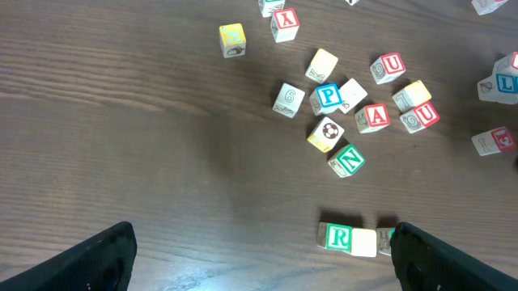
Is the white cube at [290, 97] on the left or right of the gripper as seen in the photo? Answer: right
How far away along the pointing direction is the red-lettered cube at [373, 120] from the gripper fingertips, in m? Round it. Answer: 0.25 m
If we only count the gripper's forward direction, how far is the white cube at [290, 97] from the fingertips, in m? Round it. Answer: 0.25 m
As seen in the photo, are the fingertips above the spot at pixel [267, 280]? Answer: yes
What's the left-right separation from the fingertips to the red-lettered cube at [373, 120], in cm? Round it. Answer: right 15 cm
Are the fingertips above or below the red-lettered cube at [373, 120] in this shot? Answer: below
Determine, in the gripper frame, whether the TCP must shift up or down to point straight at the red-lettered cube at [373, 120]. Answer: down
